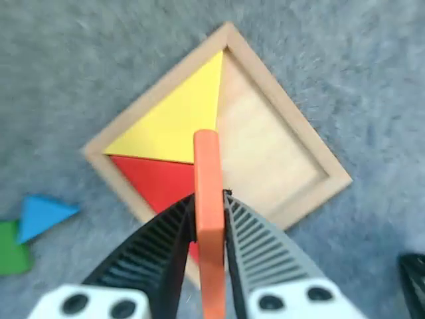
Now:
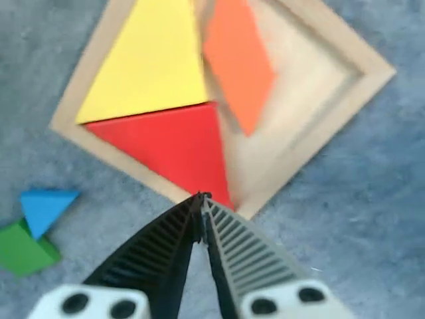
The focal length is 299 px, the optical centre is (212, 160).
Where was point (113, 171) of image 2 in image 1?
[116, 199]
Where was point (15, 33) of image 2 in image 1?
[87, 75]
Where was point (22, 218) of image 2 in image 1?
[17, 219]
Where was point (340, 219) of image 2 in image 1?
hidden
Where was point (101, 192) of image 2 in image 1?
[98, 215]
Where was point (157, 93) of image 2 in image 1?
[175, 146]
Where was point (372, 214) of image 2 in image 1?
hidden
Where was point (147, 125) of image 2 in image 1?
[159, 168]
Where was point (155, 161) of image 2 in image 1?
[155, 198]
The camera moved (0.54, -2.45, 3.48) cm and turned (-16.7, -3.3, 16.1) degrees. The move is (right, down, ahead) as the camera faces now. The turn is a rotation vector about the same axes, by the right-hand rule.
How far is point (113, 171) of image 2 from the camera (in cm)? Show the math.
In image 1: (116, 199)
Lens distortion: small
With the camera's turn undone = (116, 199) rotated by (16.7, 3.3, -16.1) degrees = (137, 135)
Shift in y = 135 - 171 = -36 px
Pixels from centre = 135 - 160 = -25 px
Depth = (focal length × move down - pixels from centre × move ahead) / shift = (299 × (-2.45) - (-25) × 3.48) / (-36) = (-732.55 - (-87)) / (-36) = -645.55 / (-36) = 17.9 cm
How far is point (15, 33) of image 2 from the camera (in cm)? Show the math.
In image 1: (87, 75)
Lens distortion: small
With the camera's turn undone = (87, 75) rotated by (16.7, 3.3, -16.1) degrees = (60, 16)
Shift in x = 60 - 15 = 45 px
Pixels from centre = 60 - 212 = -152 px
Depth = (focal length × move right - pixels from centre × move ahead) / shift = (299 × 0.54 - (-152) × 3.48) / 45 = (161.46 - (-528.96)) / 45 = 690.42 / 45 = 15.3 cm
